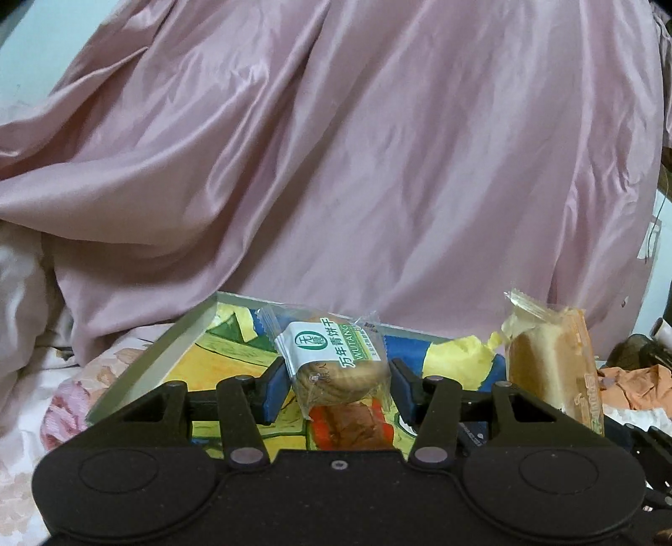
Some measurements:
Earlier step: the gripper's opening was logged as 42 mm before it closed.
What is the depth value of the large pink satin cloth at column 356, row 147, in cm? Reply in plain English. I'd say 43.0 centimeters.
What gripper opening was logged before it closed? 42 mm
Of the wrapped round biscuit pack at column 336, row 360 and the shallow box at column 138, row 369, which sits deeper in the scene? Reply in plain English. It would be the shallow box.
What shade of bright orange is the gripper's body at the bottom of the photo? It isn't orange; it's black
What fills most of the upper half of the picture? A draped pink satiny cloth
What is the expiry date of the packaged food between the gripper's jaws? I can't tell its expiry date from this photo.
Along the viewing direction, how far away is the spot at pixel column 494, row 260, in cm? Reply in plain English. Estimated at 46.3 centimeters.
